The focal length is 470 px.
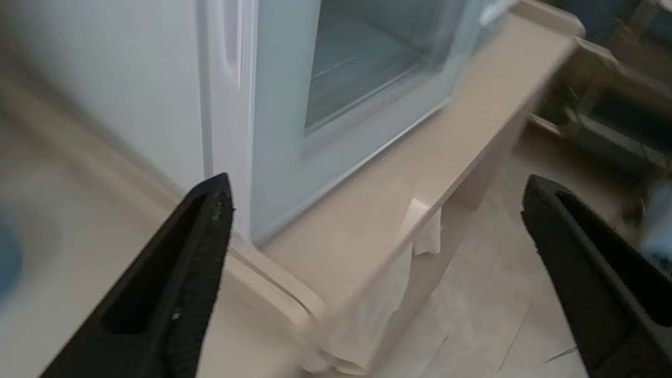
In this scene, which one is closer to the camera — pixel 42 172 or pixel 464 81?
pixel 42 172

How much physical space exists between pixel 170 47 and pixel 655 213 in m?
1.50

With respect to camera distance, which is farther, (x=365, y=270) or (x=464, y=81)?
(x=464, y=81)

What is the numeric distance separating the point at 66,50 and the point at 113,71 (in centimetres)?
6.6

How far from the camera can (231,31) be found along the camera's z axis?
0.29m

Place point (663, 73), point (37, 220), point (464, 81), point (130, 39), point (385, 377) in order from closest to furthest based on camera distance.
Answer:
point (130, 39) < point (37, 220) < point (464, 81) < point (385, 377) < point (663, 73)

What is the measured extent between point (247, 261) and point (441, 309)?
1.21 metres

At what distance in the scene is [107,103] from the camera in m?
0.42

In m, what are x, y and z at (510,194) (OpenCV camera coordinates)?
(0.699, 0.020, 1.896)

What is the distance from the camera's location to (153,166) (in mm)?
430

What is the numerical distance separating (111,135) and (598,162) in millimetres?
1942

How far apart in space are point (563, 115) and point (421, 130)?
5.018 ft

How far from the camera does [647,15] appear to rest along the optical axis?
1599mm

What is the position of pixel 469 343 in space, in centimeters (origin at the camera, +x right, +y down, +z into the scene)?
(40.5, 46.9, 142.2)

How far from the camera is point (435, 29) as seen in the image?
1.779 feet

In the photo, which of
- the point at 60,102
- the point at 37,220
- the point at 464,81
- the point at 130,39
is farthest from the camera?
the point at 464,81

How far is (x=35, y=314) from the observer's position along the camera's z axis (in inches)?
13.93

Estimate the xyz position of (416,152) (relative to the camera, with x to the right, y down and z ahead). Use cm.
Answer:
(9.8, -4.4, 57.8)

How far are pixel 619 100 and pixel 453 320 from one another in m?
1.05

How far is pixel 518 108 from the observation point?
0.70 metres

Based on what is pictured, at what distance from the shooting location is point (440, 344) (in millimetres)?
1397

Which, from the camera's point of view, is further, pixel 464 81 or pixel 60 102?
pixel 464 81

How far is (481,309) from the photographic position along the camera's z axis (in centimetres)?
151.7
